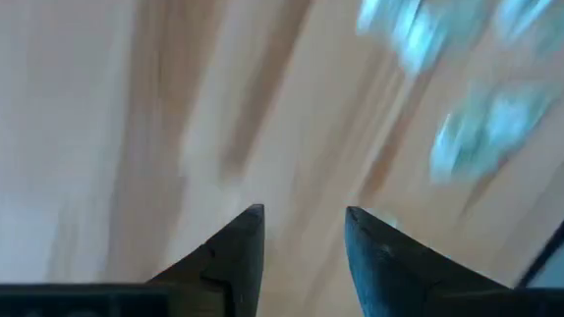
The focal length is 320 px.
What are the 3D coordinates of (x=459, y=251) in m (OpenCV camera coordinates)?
(0.162, 0.085, 0.287)

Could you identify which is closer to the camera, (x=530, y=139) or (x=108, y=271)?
(x=108, y=271)

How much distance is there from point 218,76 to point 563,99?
10.70 inches

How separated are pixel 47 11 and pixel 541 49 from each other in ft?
1.03

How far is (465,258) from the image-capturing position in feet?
0.96

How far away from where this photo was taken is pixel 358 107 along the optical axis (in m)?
0.21

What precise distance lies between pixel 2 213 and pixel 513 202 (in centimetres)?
38.4

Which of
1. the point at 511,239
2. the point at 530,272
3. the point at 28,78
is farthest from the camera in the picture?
the point at 530,272

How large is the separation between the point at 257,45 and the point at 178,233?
0.13 meters

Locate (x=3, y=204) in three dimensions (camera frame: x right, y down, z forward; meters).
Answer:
(-0.162, 0.027, 0.181)

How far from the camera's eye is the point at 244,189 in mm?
215

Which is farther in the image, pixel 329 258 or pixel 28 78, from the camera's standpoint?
pixel 329 258

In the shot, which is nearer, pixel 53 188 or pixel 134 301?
pixel 134 301

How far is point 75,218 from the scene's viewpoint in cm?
19.4

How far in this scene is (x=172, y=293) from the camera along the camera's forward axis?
0.114ft

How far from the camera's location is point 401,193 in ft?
0.81

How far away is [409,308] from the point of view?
0.06 m

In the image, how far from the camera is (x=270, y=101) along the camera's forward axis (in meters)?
0.20

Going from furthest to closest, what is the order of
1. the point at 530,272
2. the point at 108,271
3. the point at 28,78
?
1. the point at 530,272
2. the point at 108,271
3. the point at 28,78

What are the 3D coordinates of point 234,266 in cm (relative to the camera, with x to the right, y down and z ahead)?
(-1.0, 2.2, 6.4)

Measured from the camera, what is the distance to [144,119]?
18.5 cm

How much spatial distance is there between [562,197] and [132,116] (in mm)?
372

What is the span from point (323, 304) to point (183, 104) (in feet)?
0.66
